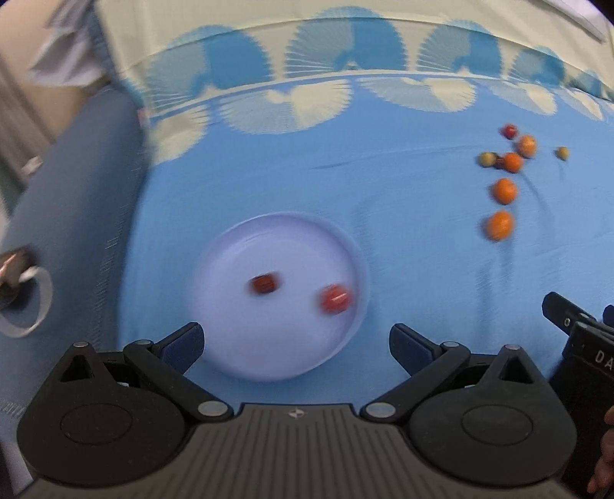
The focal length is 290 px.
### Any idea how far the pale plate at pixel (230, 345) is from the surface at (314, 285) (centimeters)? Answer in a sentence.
Measured point to point, the pale plate at pixel (230, 345) and the surface at (314, 285) are 11.6 cm apart.

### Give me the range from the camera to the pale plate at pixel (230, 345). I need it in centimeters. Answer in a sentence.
The depth of the pale plate at pixel (230, 345) is 29.9 cm.

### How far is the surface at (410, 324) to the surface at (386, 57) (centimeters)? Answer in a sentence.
The direct distance between the surface at (410, 324) and the surface at (386, 57) works out to 56.9 cm.

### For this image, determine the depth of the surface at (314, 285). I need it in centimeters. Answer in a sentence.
In this image, the depth of the surface at (314, 285) is roughly 32.3 cm.

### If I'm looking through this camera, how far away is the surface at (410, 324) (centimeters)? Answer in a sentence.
The camera is separated from the surface at (410, 324) by 28.3 cm.

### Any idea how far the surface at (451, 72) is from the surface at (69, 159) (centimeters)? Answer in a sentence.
The surface at (451, 72) and the surface at (69, 159) are 83.2 cm apart.

